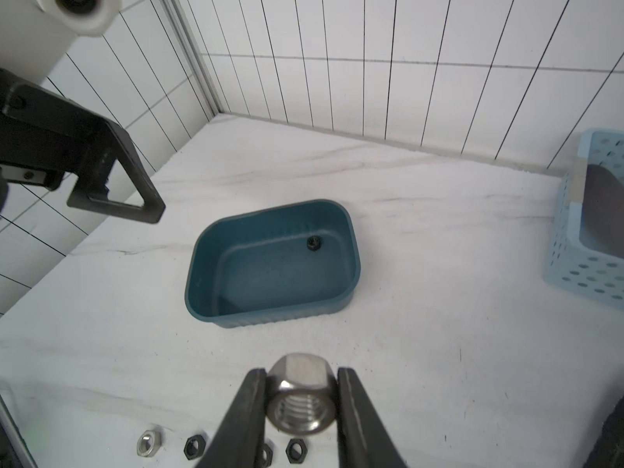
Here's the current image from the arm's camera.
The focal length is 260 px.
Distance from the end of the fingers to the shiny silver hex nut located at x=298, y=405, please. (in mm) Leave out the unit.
6
